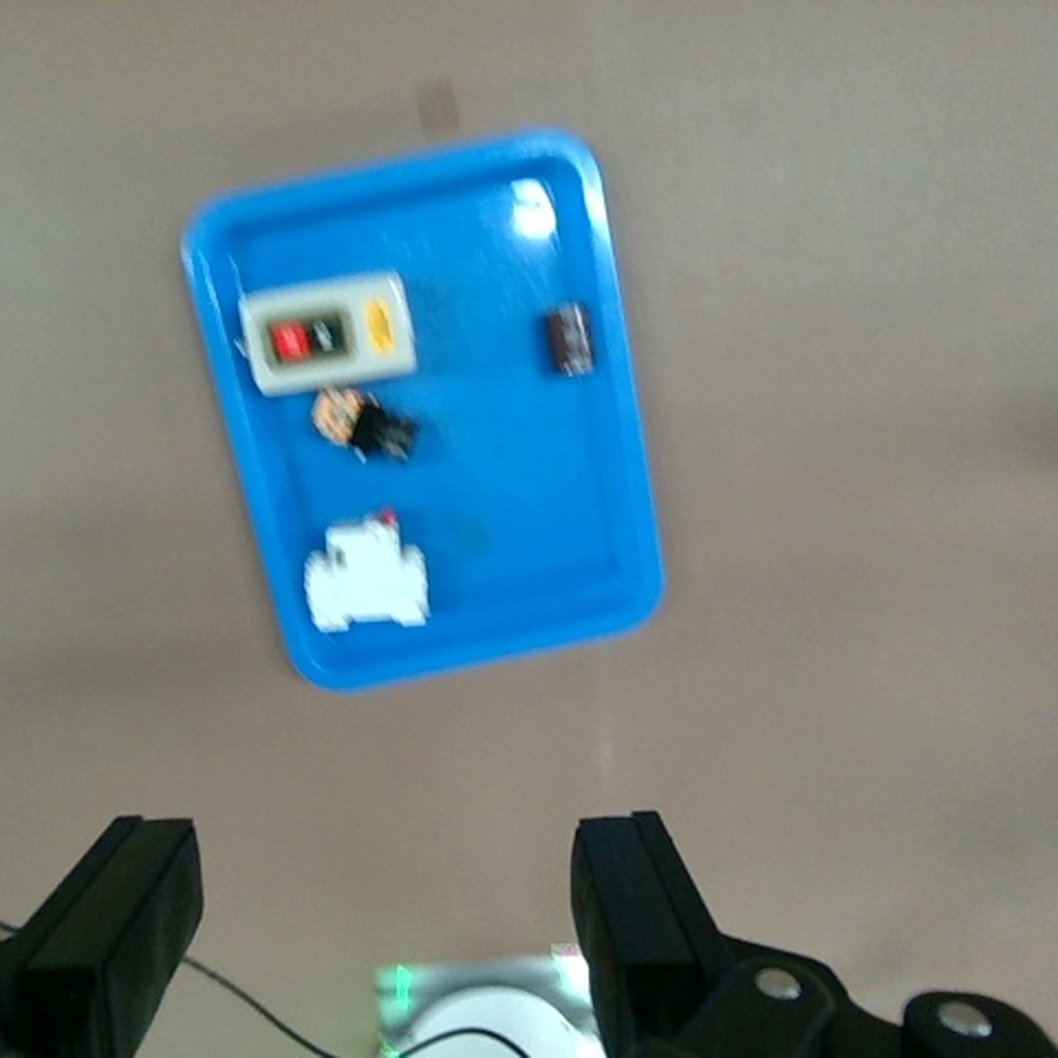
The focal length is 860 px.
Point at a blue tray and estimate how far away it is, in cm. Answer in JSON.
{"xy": [519, 494], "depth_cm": 59.9}
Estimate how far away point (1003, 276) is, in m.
0.577
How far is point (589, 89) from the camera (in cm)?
53.6
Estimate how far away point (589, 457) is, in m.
0.594
